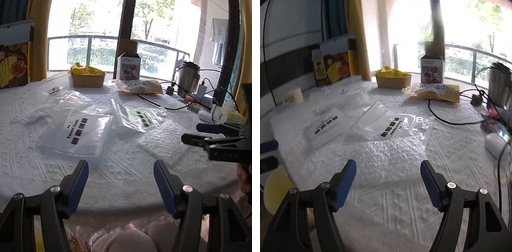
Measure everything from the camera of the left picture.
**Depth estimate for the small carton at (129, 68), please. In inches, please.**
Looks like 21.5 inches.

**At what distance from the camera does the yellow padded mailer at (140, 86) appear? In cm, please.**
The camera is 48.7 centimeters from the yellow padded mailer at (140, 86).

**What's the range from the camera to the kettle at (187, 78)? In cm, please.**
Maybe 53.5 centimeters.

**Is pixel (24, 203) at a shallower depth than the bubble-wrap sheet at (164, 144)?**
yes

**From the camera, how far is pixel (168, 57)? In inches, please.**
It's about 83.3 inches away.

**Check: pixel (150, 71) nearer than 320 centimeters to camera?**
yes

